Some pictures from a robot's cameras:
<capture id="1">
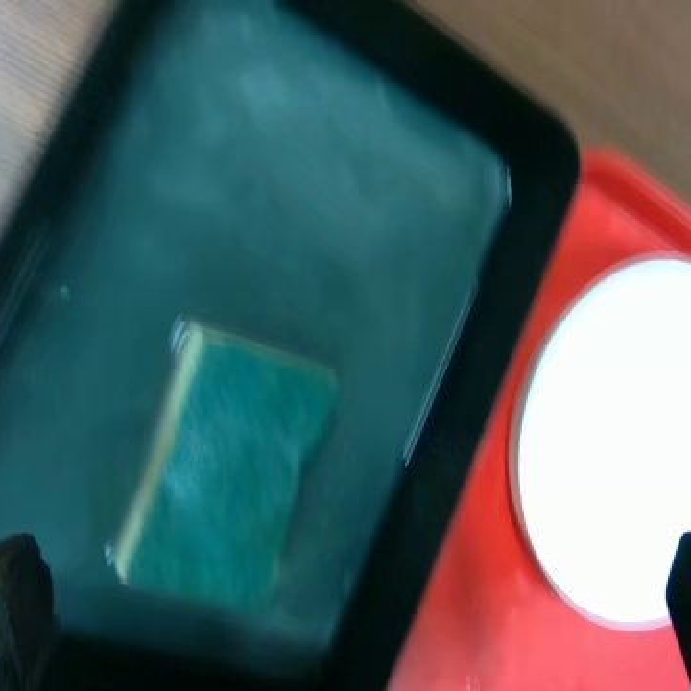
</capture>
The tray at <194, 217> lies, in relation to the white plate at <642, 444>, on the left side of it in the image.
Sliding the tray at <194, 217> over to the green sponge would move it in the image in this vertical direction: down.
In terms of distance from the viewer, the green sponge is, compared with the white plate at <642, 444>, closer.
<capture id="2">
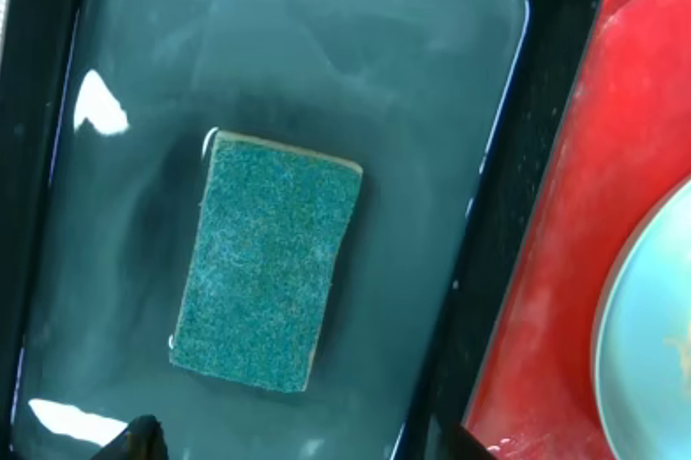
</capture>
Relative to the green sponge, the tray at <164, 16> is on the left in the image.
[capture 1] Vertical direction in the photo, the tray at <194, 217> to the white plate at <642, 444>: down.
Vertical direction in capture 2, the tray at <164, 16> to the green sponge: down.
